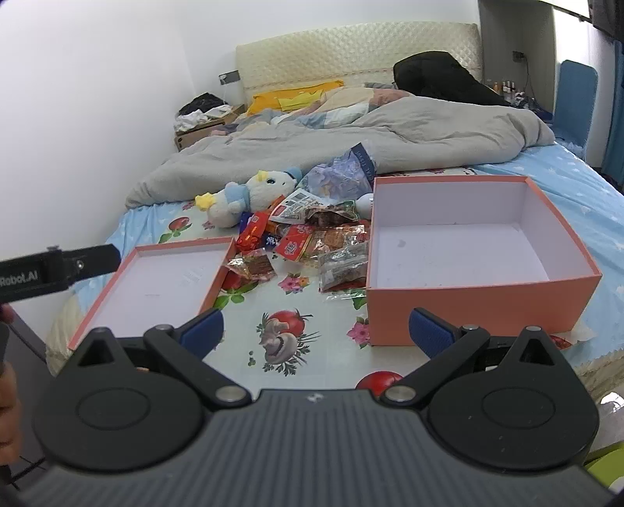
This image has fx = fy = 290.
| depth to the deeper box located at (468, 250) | 511 millimeters |
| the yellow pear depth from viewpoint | not found |
